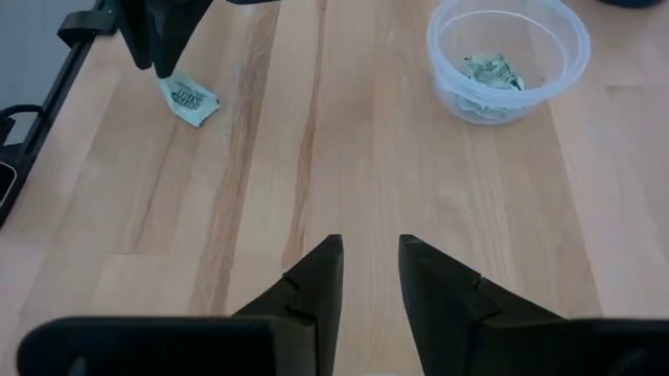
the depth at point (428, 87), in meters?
Around 0.281m.
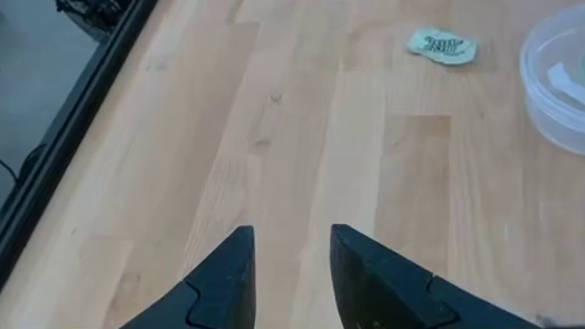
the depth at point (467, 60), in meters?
Around 0.362m.
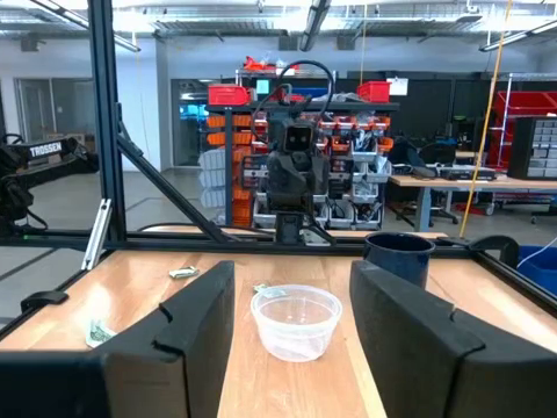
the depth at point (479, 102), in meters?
Around 4.400m.
